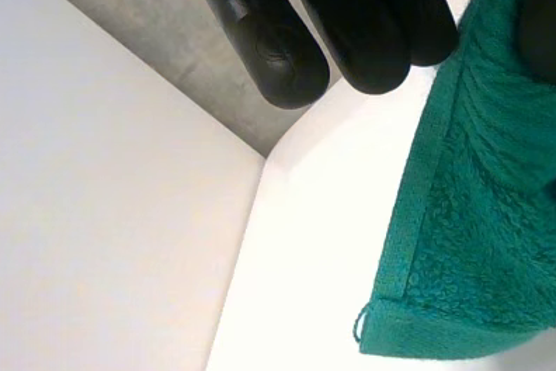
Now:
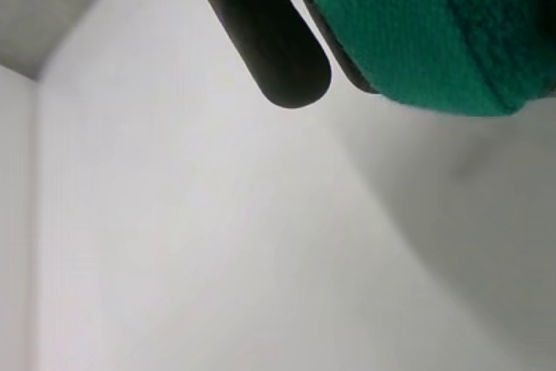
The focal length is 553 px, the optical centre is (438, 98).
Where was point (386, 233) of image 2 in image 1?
out of view
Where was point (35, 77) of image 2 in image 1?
[266, 155]
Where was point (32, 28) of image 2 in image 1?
[271, 113]
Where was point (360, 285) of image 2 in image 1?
out of view
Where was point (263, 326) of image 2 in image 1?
out of view
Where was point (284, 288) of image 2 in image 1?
out of view
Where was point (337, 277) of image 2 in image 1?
out of view
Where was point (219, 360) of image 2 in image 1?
out of view
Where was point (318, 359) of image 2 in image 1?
out of view
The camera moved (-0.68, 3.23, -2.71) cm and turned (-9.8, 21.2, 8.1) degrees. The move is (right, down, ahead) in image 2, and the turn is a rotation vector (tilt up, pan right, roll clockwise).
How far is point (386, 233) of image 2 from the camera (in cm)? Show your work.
Match in image 1: out of view, so can't triangulate
Depth by eye ~ 19.6 cm
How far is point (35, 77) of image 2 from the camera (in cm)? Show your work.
Match in image 1: (266, 155)
Lens distortion: small
With the camera's turn undone = (266, 155) rotated by (9.8, -21.2, -8.1) degrees = (7, 107)
Parallax in y = 107 - 77 = 30 px
Pixels from centre = 107 - 98 = 9 px
Depth = (focal length * move down - pixels from centre * move ahead) / parallax = (553 * 3.23 - 9 * (-2.71)) / 30 = (1786.19 - (-24.39)) / 30 = 1810.58 / 30 = 60.4 cm
